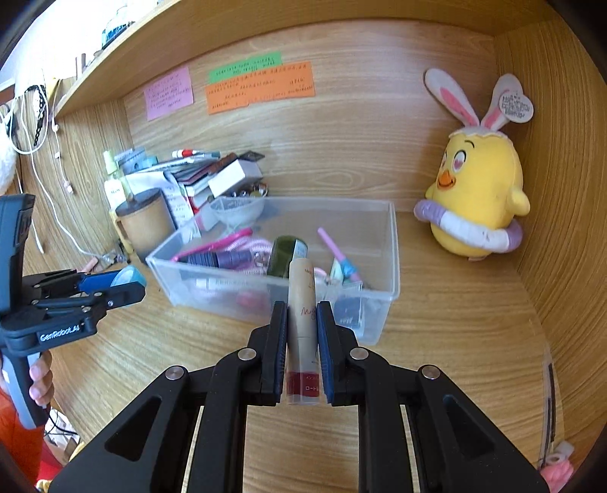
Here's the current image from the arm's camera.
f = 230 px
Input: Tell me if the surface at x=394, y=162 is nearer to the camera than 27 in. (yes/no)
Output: yes
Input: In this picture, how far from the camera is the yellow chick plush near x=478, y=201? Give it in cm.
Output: approximately 20.3 cm
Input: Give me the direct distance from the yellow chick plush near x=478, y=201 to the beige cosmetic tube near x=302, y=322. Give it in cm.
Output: approximately 23.8 cm
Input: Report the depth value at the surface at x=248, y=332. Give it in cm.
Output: approximately 23.1 cm
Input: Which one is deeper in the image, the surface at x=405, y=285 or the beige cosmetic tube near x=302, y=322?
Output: the surface at x=405, y=285
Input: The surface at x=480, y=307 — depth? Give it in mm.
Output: approximately 204 mm
